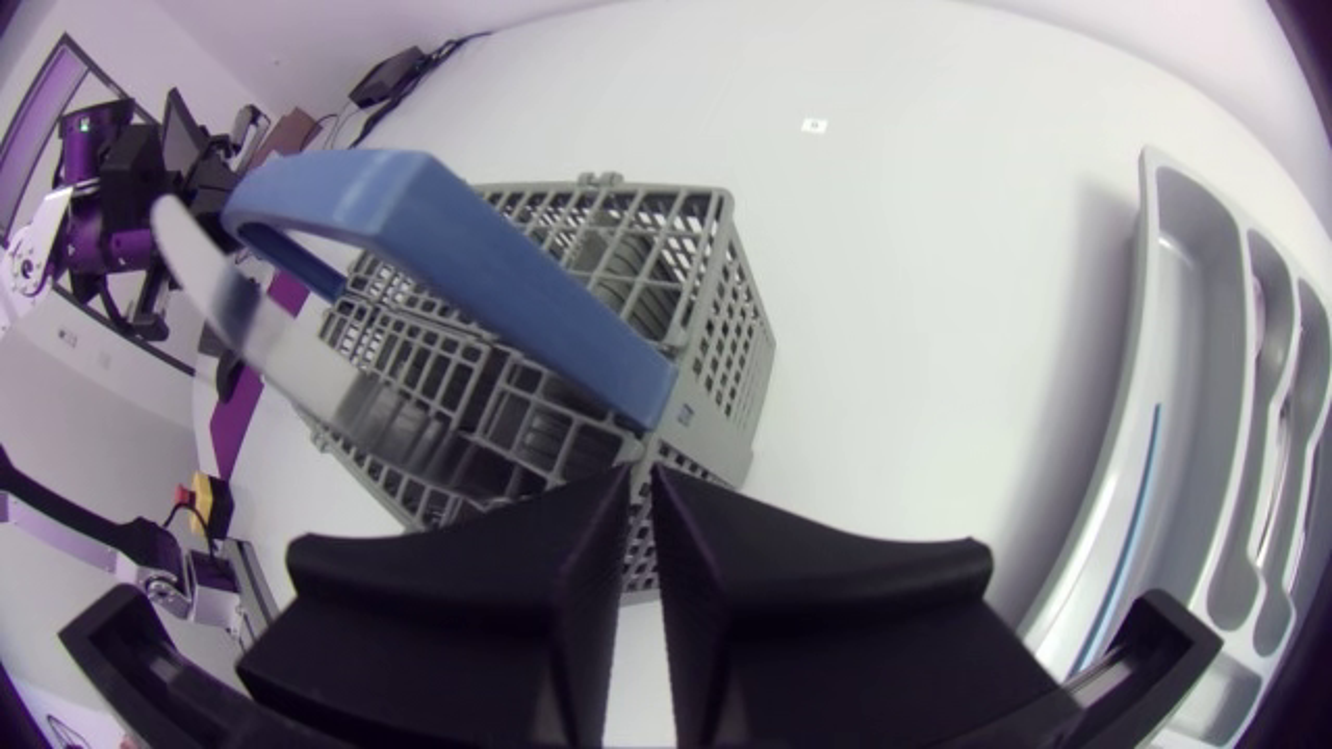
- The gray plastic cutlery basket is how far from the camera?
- 156 millimeters.
